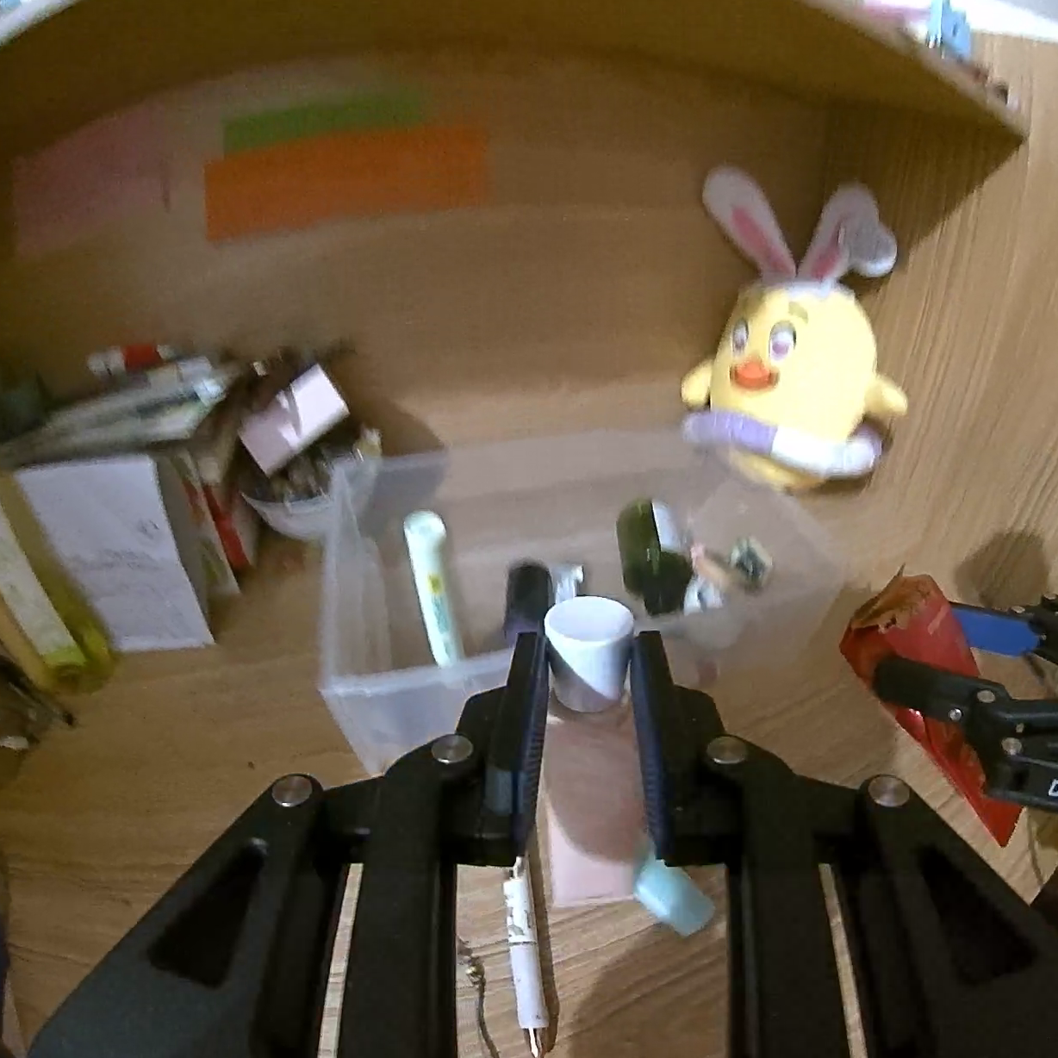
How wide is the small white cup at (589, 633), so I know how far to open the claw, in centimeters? 1.8 cm.
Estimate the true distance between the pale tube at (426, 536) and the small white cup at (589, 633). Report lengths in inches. 4.0 in.
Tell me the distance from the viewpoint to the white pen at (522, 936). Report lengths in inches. 6.2 in.
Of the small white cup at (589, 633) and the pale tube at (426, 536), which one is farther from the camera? The pale tube.
